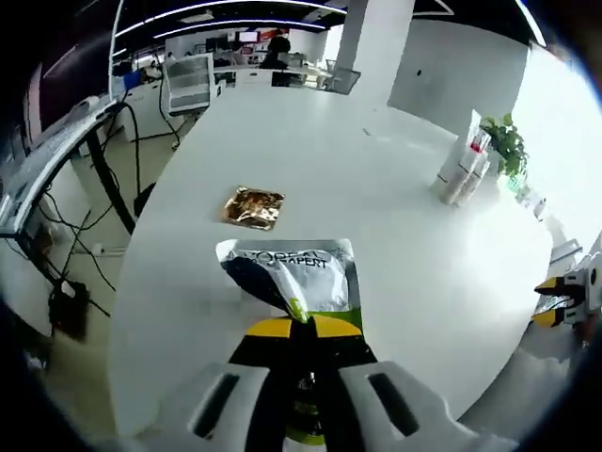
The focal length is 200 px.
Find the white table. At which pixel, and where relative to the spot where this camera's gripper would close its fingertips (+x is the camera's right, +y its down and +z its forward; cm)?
(404, 245), offset (13.2, -2.6, 10.8)

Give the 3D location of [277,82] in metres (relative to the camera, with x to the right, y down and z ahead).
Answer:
(-0.336, -1.834, 2.041)

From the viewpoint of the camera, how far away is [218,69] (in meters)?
1.641

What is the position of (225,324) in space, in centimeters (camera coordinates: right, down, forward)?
(-6.5, 8.0, 13.9)

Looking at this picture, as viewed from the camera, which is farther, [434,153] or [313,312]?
[434,153]

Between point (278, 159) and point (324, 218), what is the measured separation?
141mm

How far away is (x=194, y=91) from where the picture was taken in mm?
1182

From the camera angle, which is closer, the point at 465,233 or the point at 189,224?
the point at 189,224

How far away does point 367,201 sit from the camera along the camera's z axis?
0.276m

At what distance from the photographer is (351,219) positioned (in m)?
0.245

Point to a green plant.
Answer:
(508,141)

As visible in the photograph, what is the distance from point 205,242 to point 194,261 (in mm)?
25

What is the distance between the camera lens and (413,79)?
85.49 inches

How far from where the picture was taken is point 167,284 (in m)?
0.148

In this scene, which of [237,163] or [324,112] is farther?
[324,112]

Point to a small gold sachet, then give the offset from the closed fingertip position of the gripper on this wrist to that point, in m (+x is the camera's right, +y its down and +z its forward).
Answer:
[252,207], offset (-0.058, -0.072, 0.104)

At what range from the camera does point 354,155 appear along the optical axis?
365 mm

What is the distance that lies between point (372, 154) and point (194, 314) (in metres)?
0.413

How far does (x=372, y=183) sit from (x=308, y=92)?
27.34 inches

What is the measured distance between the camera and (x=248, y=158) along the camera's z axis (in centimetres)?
30.3
